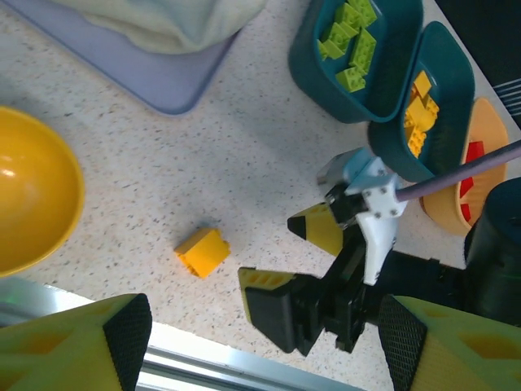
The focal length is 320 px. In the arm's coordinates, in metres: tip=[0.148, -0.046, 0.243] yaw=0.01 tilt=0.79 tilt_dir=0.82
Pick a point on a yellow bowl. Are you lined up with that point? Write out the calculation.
Yellow bowl: pixel (32, 196)
Going straight down, the gripper lands at: (120, 246)
Error right in the image ≈ -0.068 m
Error up in the image ≈ 0.043 m
Image right, in the arm's axes = (cos(yaw), sin(yaw)) = (cos(0.01), sin(0.01)) = (1.000, 0.010)
Image up, in the arm's axes = (-sin(yaw), cos(yaw)) = (-0.010, 1.000)
Move = error right · image right + error up · image up = -0.068 · (1.000, 0.010) + 0.043 · (-0.010, 1.000) = (-0.068, 0.042) m
New position = tip + move = (0.148, -0.046) + (-0.068, 0.042) = (0.080, -0.004) m
Distance to move = √((-0.068)² + 0.042²) = 0.080 m
Lined up (within 0.02 m)? 0.080 ≥ 0.02, so no
